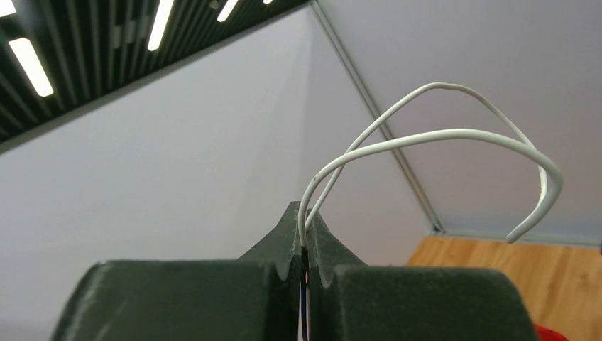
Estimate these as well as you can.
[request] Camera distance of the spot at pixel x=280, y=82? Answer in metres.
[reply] 0.914 metres.
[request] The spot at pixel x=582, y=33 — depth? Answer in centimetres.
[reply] 62.5 centimetres.
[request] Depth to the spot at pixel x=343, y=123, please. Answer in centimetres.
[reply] 103.1 centimetres.
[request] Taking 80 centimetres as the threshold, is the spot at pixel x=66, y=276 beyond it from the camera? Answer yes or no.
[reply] No.
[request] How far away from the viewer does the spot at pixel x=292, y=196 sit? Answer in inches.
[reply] 35.3 inches.
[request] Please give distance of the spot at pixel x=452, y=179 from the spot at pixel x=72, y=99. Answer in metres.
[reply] 4.356 metres.
